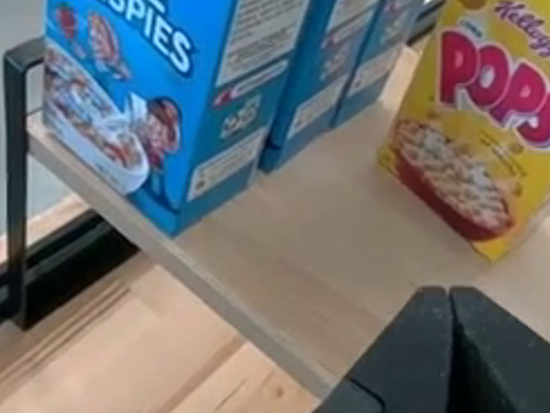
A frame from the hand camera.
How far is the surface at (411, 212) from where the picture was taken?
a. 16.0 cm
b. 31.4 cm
b.
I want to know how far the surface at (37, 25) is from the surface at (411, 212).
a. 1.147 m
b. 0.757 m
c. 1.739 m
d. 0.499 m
c.
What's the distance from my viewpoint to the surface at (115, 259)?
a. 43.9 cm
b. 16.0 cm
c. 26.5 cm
a.
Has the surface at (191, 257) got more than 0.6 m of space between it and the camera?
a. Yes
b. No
b.
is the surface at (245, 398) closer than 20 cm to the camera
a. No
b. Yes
a.
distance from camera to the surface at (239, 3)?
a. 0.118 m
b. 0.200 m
b.
